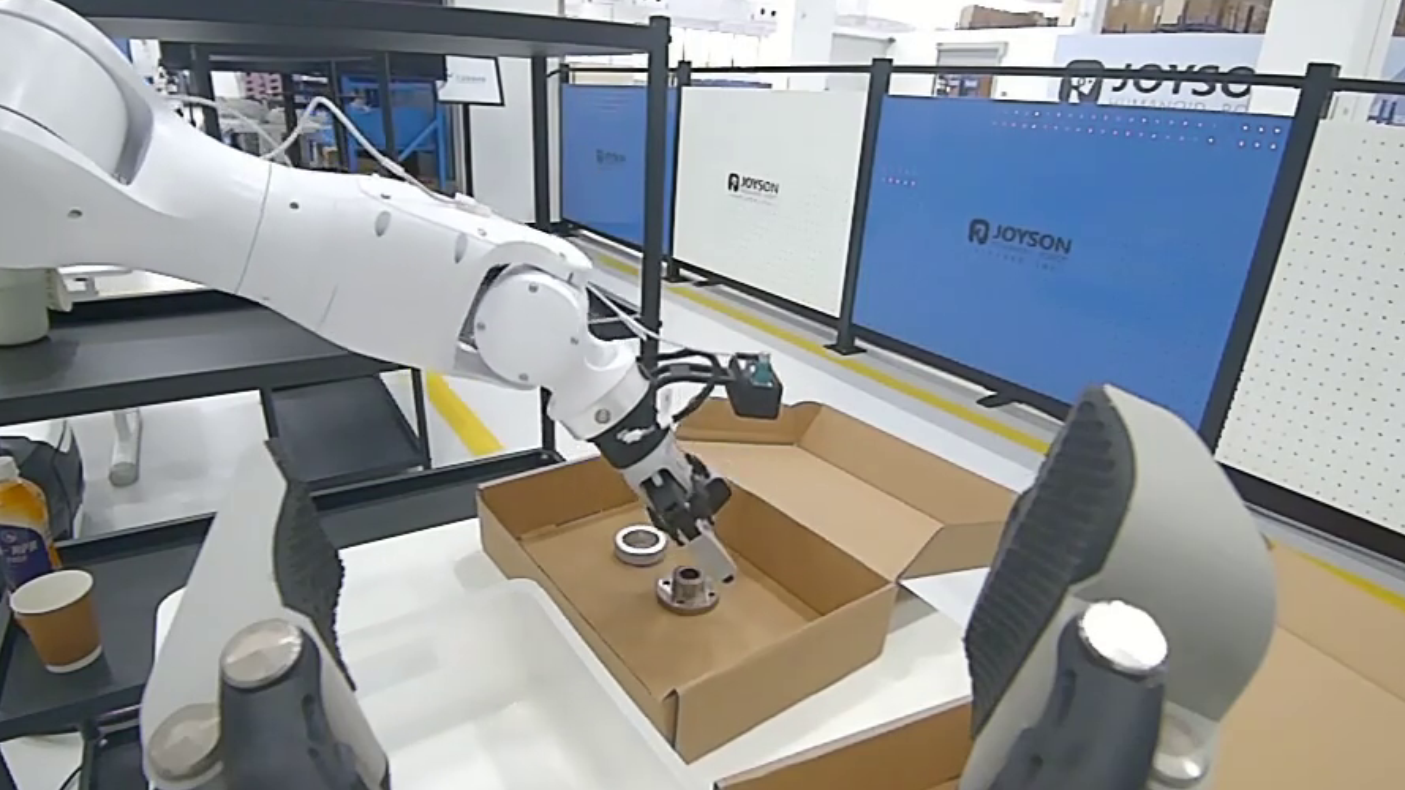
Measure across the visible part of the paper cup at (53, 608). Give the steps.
True size: about 10.1 cm
Opposite edges: (49, 574), (62, 672)
Size in the image = sqrt((62 - 49)^2 + (672 - 574)^2) = 99 px
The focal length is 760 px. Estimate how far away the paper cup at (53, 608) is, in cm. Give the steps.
Distance from the camera = focal length * true size / size in the image = 760 * 10.1 / 99 = 77.5 cm
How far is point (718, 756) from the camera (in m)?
0.497
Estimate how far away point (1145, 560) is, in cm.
8.1
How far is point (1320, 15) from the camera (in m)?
2.967
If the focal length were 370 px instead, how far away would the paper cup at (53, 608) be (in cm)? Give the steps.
Distance from the camera = focal length * true size / size in the image = 370 * 10.1 / 99 = 37.7 cm
